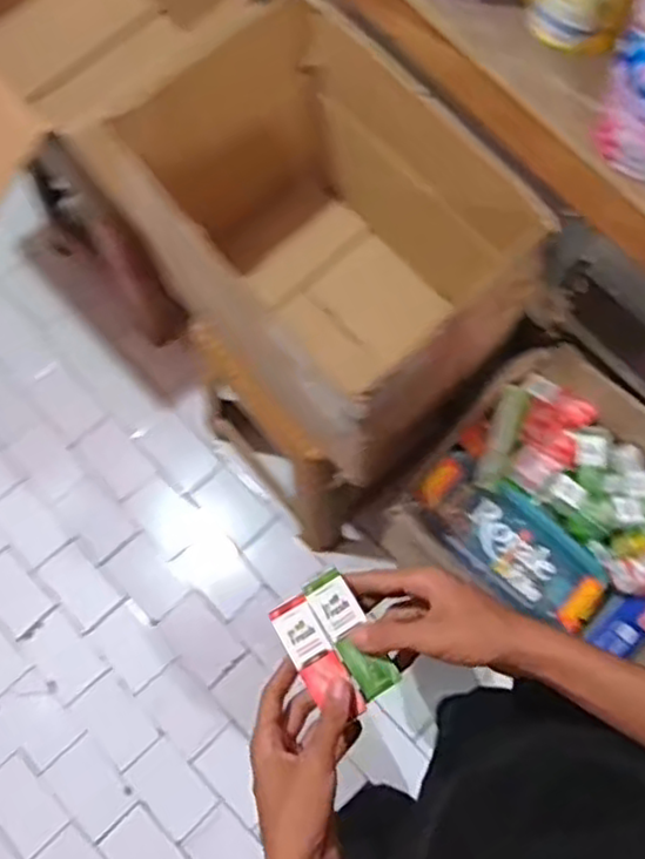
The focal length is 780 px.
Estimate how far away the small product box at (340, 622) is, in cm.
58.0
